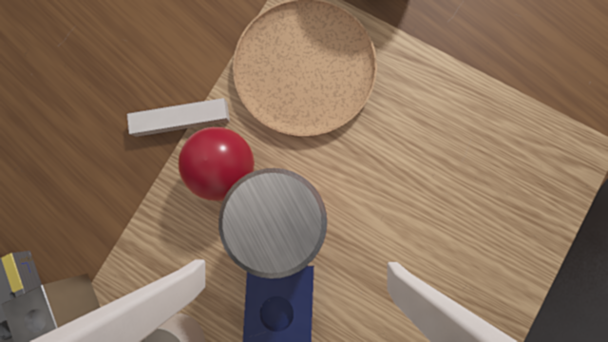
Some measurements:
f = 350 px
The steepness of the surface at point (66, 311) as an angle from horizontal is 90 deg.
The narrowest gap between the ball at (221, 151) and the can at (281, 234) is 0.8 cm.
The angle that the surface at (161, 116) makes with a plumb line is 90 deg.
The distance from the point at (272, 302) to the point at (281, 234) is 12.8 cm.
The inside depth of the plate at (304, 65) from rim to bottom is 0.9 cm.
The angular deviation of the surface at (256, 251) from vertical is 90 deg.
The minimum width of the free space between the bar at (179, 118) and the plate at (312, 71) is 1.5 cm.
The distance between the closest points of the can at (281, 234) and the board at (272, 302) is 0.5 cm.
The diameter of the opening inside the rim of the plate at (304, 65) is 13.9 cm.
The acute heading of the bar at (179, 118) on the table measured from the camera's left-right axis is 9 deg.
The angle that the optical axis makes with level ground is 83 deg.
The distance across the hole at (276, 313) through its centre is 3.1 cm.
